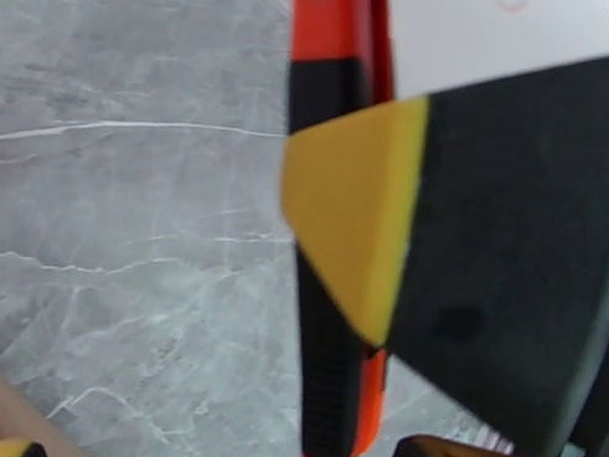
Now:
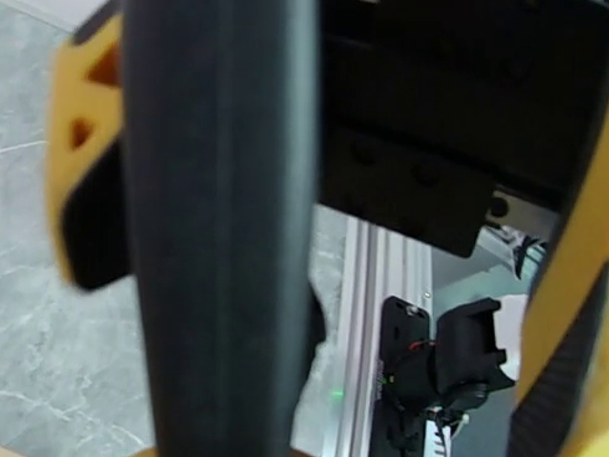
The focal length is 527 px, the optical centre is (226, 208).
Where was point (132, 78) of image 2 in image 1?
moved
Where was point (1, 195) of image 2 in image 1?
[176, 173]
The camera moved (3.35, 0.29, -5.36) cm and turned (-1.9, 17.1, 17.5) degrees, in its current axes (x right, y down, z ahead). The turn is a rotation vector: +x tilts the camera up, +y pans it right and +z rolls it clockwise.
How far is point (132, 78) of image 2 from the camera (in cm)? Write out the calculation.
Same point in image 1: it moved, so can't triangulate
Estimated depth ≈ 4.1 cm
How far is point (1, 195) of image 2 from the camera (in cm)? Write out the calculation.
Same point in image 1: (176, 173)
Lens distortion: too large to triangulate
Estimated depth ≈ 41.4 cm
